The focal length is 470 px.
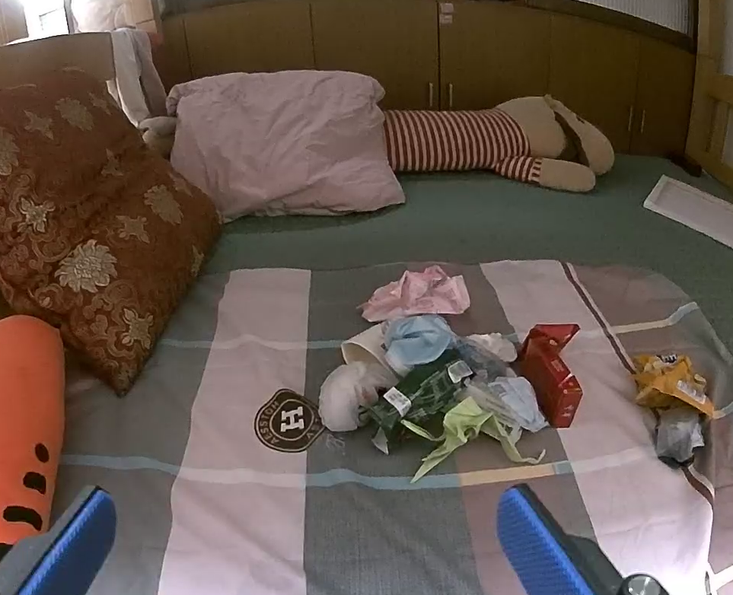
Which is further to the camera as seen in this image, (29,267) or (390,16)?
(390,16)

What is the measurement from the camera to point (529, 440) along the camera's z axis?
45.6cm

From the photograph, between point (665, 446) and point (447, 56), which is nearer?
point (665, 446)

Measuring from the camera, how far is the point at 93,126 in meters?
0.58

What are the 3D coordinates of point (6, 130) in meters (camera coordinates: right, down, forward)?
(-0.423, -0.225, 0.420)

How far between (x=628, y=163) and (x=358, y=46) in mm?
947

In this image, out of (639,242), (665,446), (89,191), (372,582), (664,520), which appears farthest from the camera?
(639,242)

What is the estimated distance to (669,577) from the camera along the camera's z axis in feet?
1.01

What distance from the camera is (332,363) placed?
55.4cm

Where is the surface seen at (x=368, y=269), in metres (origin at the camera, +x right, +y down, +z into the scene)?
(0.003, -0.044, 0.738)

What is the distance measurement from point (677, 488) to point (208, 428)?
1.699 feet

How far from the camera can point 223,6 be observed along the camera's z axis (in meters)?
1.18

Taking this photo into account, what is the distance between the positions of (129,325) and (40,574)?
511mm

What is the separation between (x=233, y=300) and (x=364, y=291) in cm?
19.3

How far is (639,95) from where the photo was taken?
138.6 cm

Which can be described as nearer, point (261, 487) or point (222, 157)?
point (261, 487)

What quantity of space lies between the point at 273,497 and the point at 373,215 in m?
0.63

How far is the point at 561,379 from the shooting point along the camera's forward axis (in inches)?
17.97

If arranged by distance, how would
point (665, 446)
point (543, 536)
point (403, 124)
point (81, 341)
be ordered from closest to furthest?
1. point (543, 536)
2. point (665, 446)
3. point (81, 341)
4. point (403, 124)

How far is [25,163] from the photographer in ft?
1.45

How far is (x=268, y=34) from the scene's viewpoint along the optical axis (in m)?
1.24

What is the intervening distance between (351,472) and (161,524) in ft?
0.61

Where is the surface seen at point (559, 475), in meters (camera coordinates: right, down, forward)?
(0.200, 0.170, 0.418)
